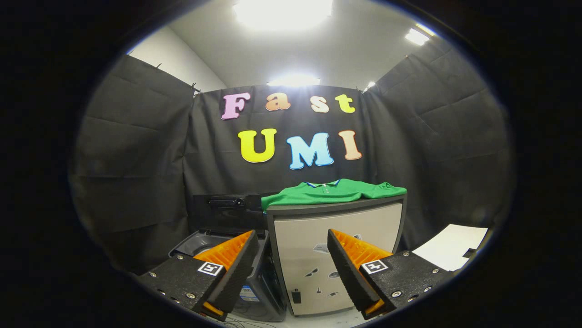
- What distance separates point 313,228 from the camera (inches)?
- About 13.3 inches
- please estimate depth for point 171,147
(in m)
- About 0.850 meters
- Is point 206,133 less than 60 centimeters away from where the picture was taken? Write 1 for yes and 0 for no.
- 0
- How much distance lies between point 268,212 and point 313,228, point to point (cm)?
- About 11.8 centimeters
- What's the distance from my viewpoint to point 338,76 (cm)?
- About 239.0 centimeters
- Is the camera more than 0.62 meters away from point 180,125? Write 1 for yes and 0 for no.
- 1
